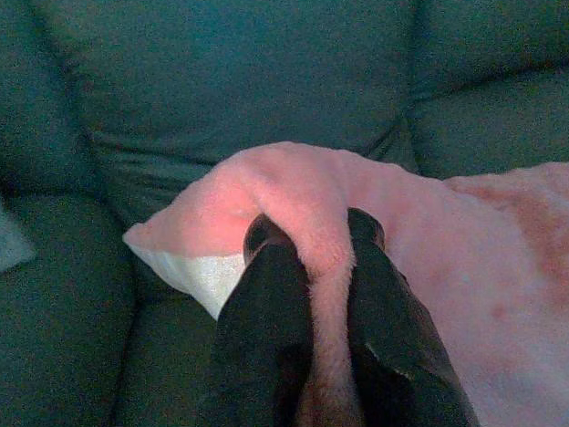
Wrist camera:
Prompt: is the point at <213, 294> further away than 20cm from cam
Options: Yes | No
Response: No

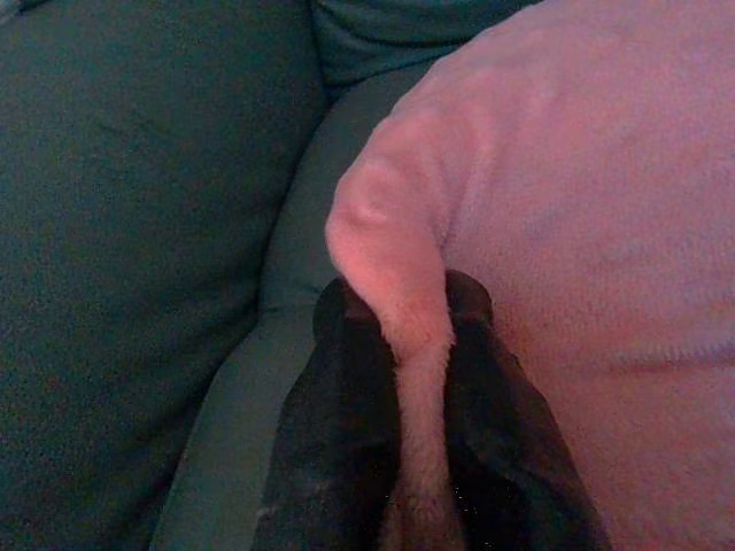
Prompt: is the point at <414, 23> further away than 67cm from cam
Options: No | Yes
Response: No

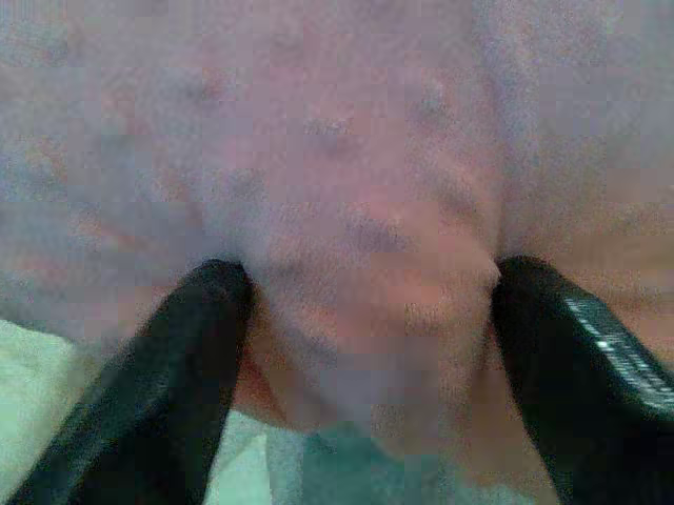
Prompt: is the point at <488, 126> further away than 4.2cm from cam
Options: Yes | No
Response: Yes

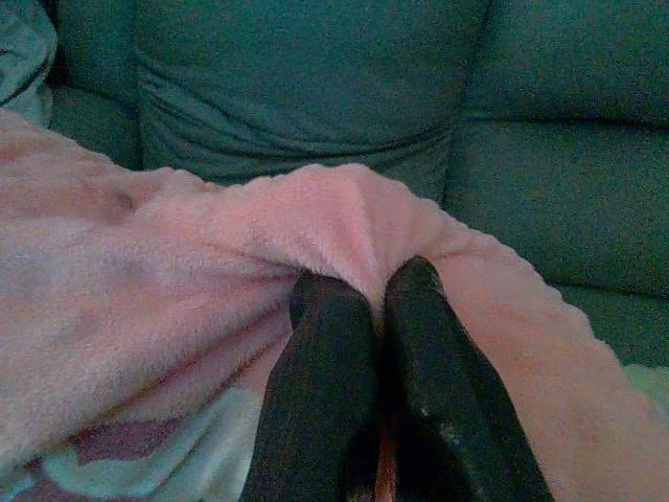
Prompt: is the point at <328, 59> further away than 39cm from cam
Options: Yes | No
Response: Yes

